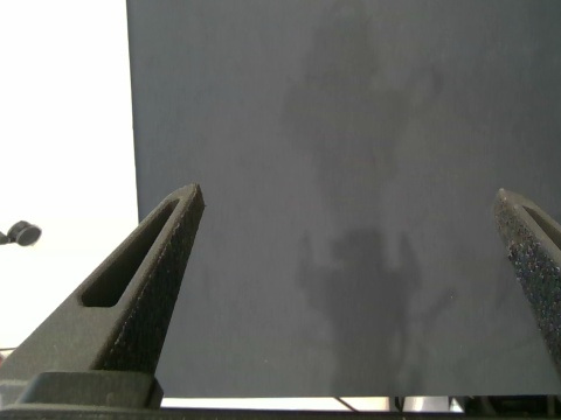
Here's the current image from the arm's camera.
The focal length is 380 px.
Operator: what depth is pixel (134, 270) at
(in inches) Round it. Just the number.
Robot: 4
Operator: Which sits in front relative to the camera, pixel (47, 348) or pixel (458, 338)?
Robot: pixel (47, 348)
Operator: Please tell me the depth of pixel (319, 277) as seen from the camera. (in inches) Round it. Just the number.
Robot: 17
